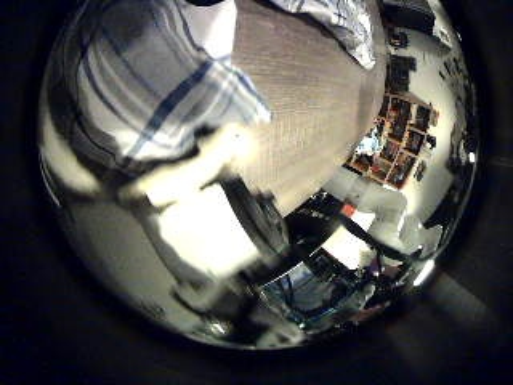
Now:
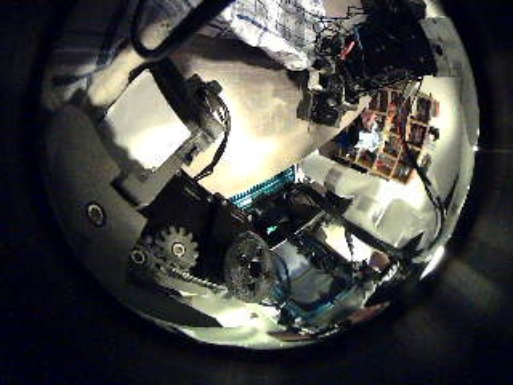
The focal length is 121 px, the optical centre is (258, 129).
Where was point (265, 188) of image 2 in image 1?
hidden
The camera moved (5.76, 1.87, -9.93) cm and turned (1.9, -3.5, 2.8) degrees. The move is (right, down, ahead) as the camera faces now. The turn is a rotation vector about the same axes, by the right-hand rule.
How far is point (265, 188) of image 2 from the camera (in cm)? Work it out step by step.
In image 1: hidden, so can't triangulate
Estimated depth ~ 39.2 cm
